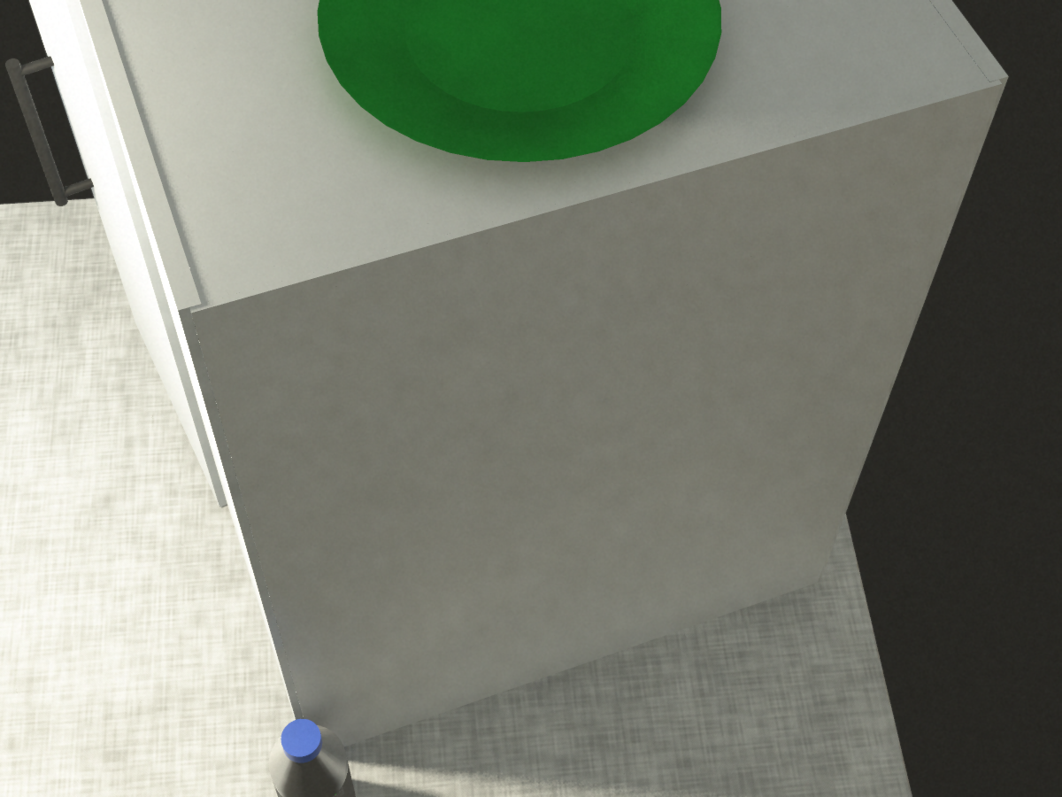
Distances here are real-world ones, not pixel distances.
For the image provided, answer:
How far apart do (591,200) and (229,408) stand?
236 millimetres

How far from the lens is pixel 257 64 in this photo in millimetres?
912

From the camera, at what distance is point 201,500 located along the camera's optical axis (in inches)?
58.43

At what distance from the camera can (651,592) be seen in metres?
1.327

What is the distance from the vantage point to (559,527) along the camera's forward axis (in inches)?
45.89

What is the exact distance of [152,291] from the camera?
121.1cm

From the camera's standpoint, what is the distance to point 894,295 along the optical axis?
42.02 inches

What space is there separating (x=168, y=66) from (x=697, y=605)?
27.62 inches

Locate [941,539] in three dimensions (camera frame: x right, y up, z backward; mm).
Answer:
(637, -219, -2449)

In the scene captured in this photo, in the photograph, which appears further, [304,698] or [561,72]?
[304,698]

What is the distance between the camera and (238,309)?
2.709ft

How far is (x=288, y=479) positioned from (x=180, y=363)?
0.342m

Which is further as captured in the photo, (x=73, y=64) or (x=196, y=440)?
(x=196, y=440)

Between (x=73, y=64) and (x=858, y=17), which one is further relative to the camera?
(x=73, y=64)

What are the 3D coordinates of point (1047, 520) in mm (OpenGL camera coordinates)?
(809, -191, -2471)

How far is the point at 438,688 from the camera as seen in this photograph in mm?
1326

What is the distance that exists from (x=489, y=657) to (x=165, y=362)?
0.392m

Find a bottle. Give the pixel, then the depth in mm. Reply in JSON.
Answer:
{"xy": [310, 762], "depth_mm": 1197}
